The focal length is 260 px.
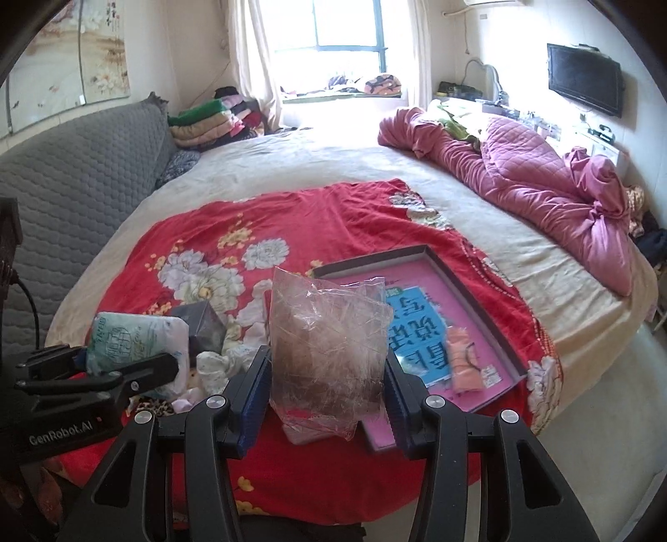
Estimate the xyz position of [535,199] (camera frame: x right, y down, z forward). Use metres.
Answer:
(0.580, -0.242, 0.520)

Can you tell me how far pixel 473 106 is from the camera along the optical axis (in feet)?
5.987

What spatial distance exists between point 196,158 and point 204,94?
1.365m

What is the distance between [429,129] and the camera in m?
0.864

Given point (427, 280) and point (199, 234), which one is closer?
point (427, 280)

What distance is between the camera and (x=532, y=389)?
0.829 ft

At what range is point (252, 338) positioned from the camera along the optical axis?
37.4cm

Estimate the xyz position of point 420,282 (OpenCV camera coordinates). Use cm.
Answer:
(15.9, -0.5, 42.8)

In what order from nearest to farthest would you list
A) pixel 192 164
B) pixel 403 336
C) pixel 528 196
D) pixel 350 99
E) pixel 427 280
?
pixel 403 336
pixel 427 280
pixel 528 196
pixel 192 164
pixel 350 99

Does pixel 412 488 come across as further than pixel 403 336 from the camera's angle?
No

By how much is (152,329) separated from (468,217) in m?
0.702

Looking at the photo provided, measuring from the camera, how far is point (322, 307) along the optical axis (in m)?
0.094

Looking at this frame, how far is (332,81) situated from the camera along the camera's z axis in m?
2.628

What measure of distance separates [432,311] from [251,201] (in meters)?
0.580

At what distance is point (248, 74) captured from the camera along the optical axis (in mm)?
1847

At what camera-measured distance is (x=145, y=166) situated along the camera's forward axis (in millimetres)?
1059

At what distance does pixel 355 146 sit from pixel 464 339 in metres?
1.139
